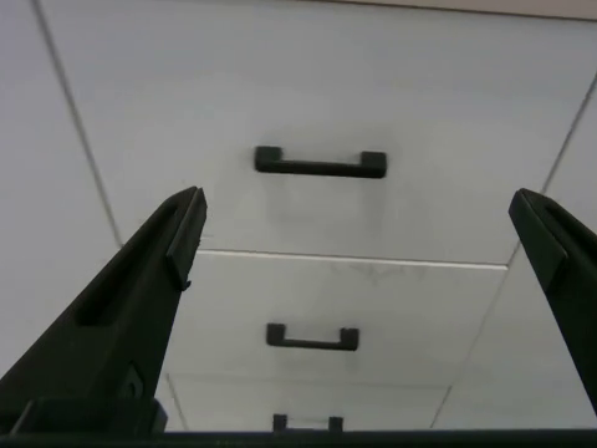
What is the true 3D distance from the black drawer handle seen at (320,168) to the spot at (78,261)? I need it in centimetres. 25.1 centimeters.
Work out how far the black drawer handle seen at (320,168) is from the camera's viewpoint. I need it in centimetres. 29.5 centimeters.
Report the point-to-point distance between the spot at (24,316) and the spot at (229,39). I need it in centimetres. 36.9 centimeters.
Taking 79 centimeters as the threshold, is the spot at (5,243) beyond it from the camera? Nope.
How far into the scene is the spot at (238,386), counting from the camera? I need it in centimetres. 50.9 centimeters.
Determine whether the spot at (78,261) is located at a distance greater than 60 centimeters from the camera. Nope.
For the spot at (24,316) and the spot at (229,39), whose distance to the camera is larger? The spot at (24,316).
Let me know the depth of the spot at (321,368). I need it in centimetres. 47.9 centimeters.
